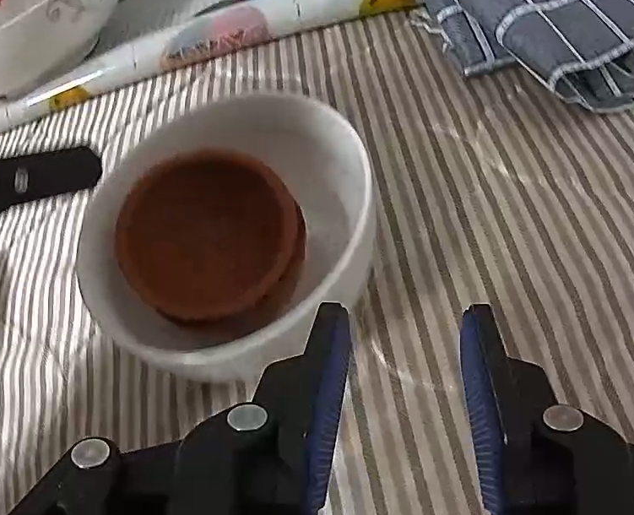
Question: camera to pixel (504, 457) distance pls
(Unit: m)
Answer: 0.074 metres

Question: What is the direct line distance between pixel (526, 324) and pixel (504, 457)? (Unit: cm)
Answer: 13.5 centimetres

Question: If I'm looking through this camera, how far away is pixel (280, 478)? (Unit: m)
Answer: 0.076 metres

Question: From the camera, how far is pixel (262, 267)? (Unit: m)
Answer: 0.196 metres

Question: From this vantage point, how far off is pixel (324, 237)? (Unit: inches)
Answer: 8.3 inches

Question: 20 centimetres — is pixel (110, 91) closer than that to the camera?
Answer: No

